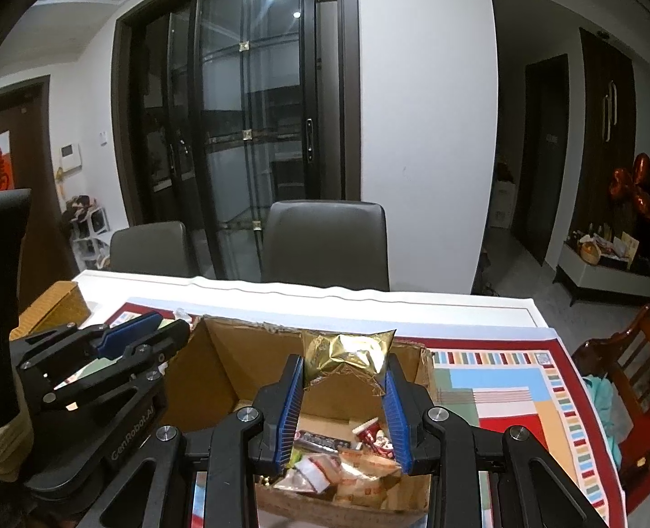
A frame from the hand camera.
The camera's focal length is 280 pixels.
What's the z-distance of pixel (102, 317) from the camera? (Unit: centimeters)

53.2

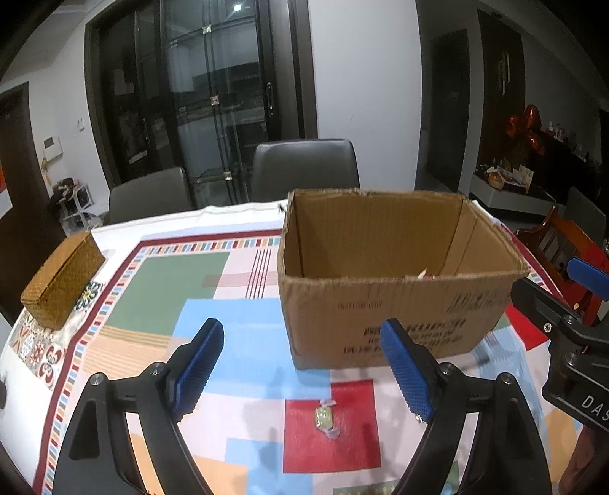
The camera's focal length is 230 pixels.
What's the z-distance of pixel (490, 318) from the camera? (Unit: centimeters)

17.6

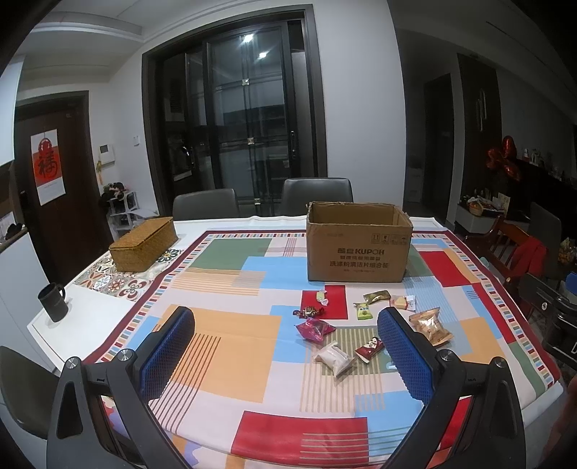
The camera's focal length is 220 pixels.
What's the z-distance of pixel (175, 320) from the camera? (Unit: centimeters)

9.1

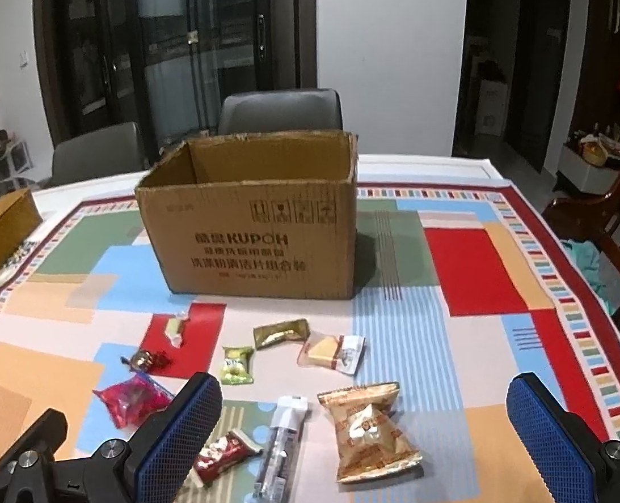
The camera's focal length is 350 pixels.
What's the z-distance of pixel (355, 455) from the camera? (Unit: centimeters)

22.5

